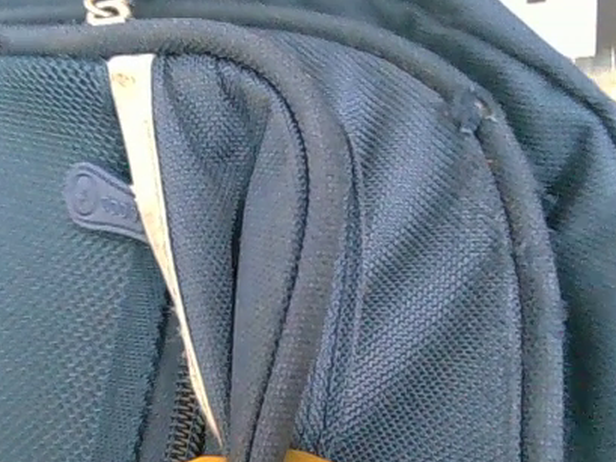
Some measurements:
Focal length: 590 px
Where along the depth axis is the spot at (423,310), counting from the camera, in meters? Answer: The range from the camera to the spot at (423,310) is 0.099 meters.
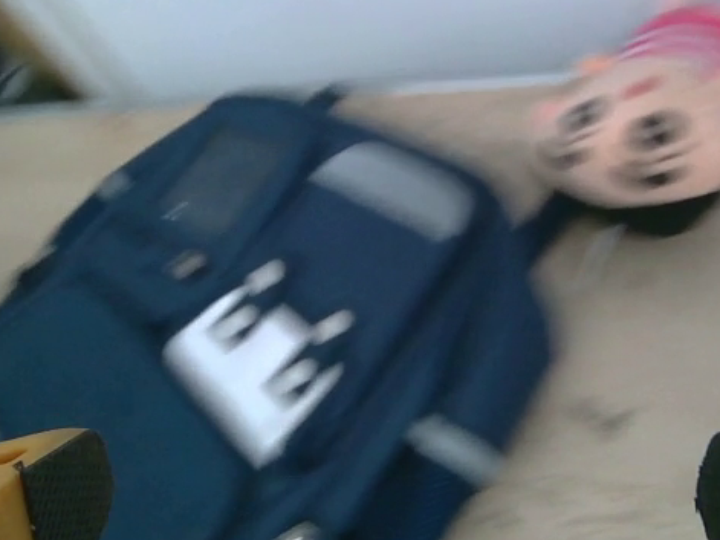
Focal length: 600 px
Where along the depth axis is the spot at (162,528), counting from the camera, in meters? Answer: The range from the camera to the spot at (162,528) is 0.314 meters.
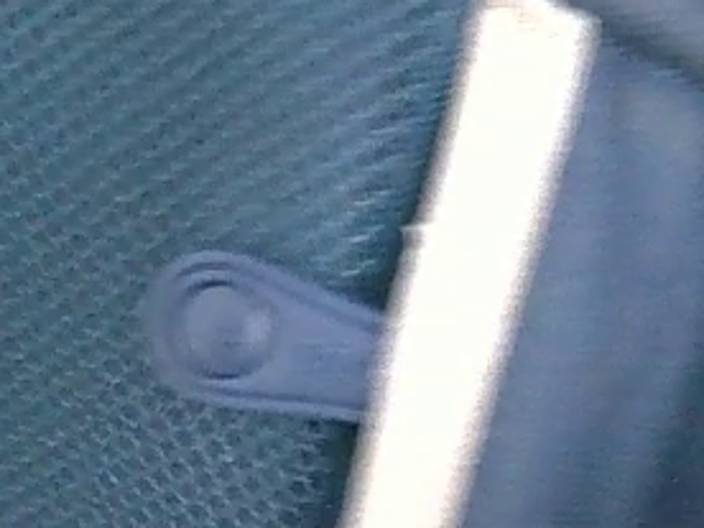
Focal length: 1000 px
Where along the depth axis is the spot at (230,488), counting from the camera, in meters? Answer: The range from the camera to the spot at (230,488) is 0.084 meters.
